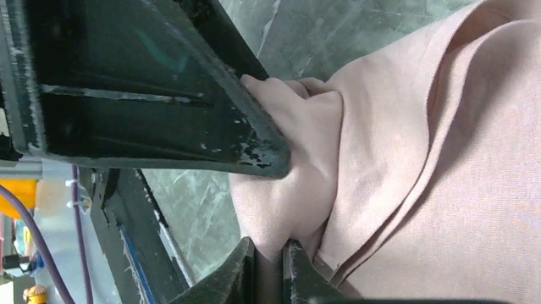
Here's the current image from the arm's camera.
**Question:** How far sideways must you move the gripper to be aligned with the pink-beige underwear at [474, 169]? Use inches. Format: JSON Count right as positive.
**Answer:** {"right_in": 2.4}

